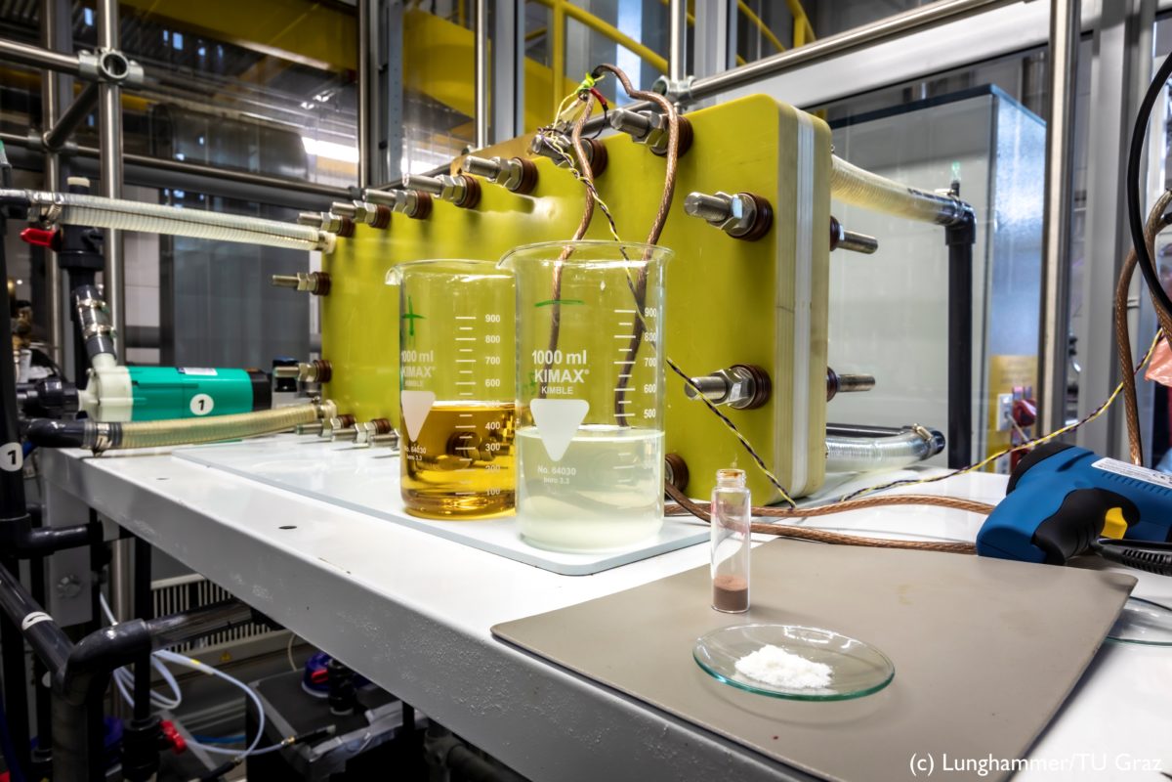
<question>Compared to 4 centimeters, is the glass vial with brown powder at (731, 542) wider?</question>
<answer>No.</answer>
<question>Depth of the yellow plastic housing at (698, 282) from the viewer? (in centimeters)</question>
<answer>53.1 centimeters.</answer>
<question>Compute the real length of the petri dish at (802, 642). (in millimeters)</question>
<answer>73 millimeters.</answer>
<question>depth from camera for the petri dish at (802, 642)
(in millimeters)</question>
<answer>299 millimeters.</answer>
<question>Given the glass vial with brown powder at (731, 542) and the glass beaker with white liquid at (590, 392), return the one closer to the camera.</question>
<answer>The glass vial with brown powder.</answer>
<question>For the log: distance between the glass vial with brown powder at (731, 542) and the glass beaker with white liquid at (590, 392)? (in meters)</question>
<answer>0.119 meters.</answer>
